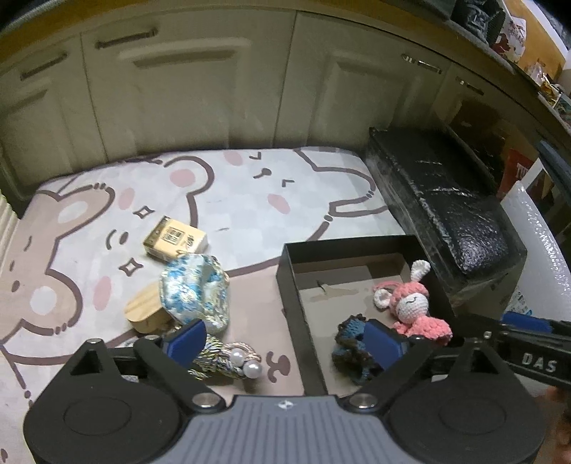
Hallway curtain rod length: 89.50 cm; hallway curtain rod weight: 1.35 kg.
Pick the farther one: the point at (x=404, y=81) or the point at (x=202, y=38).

the point at (x=404, y=81)

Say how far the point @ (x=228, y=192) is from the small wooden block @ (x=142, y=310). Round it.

about 24 cm

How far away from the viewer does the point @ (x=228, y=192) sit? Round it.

about 43 cm

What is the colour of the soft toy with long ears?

Pink

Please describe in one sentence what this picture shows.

A black gripper is positioned above a cloth-covered table on which several small items rest beside an open box containing soft toys.

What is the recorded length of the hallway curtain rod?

89.50 cm

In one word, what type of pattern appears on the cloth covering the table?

Spotted

